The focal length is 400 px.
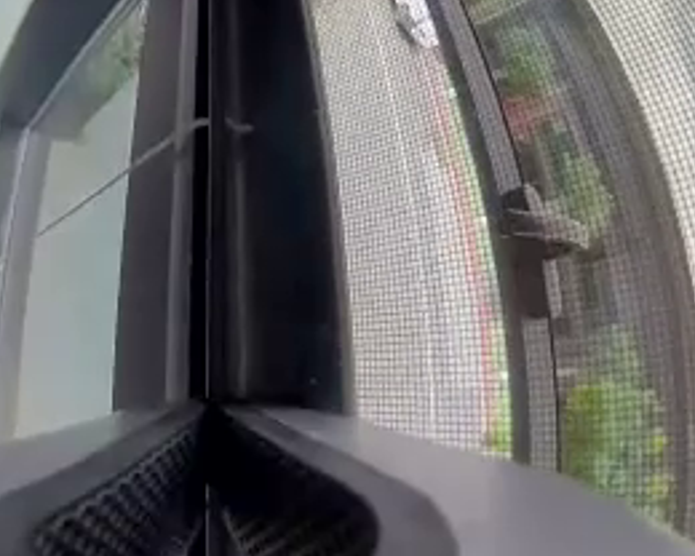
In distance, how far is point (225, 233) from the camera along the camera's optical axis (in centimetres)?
11.9

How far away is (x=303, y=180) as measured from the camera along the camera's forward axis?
12.1cm

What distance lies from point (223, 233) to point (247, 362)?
39 millimetres

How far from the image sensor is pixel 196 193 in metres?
0.116

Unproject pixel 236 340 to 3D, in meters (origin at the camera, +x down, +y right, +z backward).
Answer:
(0.019, -0.032, -0.118)

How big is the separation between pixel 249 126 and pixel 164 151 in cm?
3.0

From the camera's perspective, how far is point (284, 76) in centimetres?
12.3

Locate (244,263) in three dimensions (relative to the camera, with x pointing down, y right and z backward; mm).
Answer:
(-4, -31, -120)

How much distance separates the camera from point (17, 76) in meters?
0.533

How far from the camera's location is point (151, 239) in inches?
4.69

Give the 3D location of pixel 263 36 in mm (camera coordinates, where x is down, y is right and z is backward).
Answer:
(-85, -25, -124)

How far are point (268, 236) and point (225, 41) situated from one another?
7.3 centimetres

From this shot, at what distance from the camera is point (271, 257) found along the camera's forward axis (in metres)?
0.120

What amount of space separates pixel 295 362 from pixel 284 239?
36 mm

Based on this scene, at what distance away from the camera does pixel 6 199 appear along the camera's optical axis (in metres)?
0.658

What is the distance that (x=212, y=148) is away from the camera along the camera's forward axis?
4.61 inches
